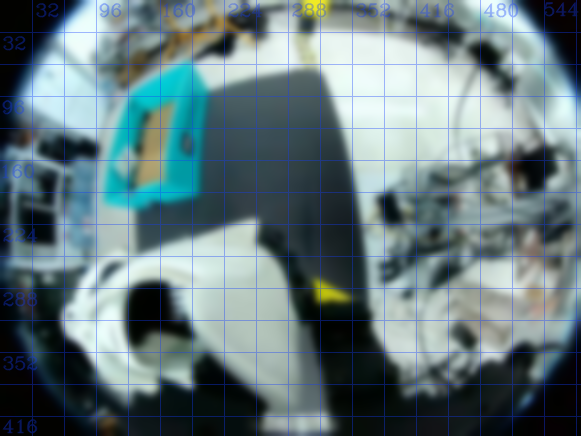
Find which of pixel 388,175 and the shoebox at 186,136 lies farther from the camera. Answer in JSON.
{"estimate": "pixel 388,175"}
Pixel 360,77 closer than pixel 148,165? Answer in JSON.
{"estimate": false}
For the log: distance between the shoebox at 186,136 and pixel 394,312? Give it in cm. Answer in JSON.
{"estimate_cm": 154.6}
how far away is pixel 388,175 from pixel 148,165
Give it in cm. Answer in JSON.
{"estimate_cm": 126.5}
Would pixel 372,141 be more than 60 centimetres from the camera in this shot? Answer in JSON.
{"estimate": true}
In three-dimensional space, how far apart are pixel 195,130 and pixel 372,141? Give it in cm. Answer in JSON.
{"estimate_cm": 120.7}
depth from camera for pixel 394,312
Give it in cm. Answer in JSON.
{"estimate_cm": 112.7}
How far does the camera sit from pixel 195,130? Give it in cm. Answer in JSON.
{"estimate_cm": 45.9}
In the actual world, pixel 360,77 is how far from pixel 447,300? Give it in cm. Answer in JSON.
{"estimate_cm": 208.9}
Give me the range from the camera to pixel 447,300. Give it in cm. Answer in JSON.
{"estimate_cm": 109.4}
